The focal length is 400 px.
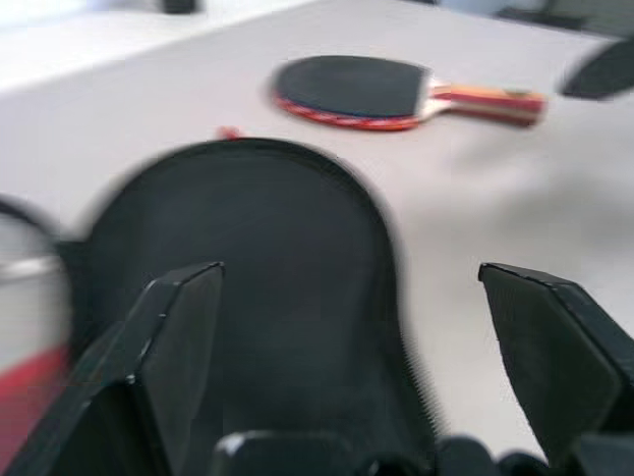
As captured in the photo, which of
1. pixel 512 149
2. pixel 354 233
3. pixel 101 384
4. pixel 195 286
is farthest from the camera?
pixel 512 149

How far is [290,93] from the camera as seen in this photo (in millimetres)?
366

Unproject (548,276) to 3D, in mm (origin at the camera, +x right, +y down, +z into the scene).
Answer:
(49, 8, 84)

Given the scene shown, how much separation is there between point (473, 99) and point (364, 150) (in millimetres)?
119

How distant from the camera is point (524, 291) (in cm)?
8.4

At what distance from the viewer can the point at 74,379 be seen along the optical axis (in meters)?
0.059

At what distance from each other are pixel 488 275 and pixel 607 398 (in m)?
0.045

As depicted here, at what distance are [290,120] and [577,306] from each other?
12.01 inches

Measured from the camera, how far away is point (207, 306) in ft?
0.295

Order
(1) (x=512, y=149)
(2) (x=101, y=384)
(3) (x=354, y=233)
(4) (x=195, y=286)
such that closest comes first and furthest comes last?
(2) (x=101, y=384), (4) (x=195, y=286), (3) (x=354, y=233), (1) (x=512, y=149)

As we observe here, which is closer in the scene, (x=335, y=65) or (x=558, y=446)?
(x=558, y=446)

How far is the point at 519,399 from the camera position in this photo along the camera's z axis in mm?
82

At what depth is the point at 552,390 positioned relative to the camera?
0.072 meters

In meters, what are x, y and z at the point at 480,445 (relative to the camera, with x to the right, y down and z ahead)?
(0.024, 0.030, 0.057)

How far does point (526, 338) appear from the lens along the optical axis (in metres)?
0.081

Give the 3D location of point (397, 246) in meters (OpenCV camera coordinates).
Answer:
(0.047, 0.005, 0.235)

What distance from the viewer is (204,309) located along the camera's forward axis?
0.088 metres

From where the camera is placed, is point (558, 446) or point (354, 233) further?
point (354, 233)

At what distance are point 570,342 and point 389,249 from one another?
16.0 cm

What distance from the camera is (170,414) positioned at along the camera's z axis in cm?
6.7

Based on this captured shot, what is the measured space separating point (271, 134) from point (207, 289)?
25.6 cm

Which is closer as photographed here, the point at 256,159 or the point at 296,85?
the point at 256,159
